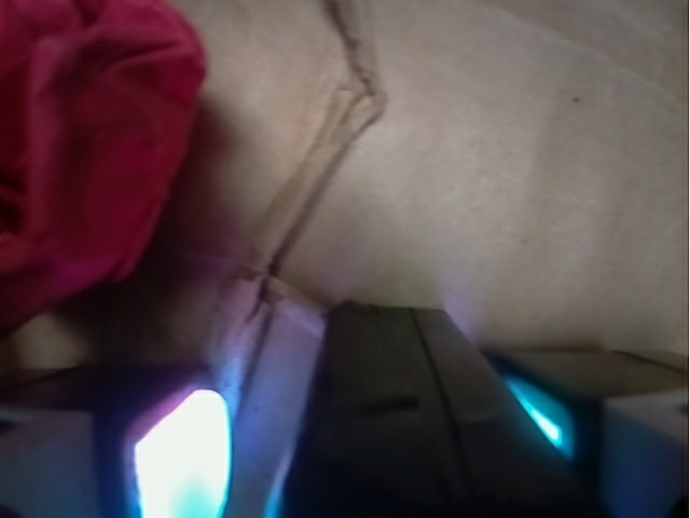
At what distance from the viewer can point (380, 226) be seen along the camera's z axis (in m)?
0.09

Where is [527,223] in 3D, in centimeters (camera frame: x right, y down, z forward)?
(5.1, -1.0, 8.9)

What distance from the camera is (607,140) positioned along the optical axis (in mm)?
87

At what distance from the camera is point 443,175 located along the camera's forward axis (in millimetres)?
88

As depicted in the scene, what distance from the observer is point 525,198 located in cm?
8.9

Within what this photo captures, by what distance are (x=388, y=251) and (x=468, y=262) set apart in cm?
2.1

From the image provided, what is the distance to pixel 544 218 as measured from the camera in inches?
3.51

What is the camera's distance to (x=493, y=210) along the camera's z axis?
0.292ft

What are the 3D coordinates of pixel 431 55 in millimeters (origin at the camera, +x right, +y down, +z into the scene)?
(26, -51, 85)

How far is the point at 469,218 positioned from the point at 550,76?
42 millimetres

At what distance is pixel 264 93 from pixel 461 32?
0.168 feet

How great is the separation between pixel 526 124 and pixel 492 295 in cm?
4.4

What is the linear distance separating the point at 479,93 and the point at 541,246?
1.65 inches

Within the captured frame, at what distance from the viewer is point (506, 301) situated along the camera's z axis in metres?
0.09

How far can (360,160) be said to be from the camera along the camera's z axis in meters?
0.09

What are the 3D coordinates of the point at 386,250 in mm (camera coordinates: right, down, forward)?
(15, -3, 90)

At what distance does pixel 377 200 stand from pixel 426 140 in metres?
0.02

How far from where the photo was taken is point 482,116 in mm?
86
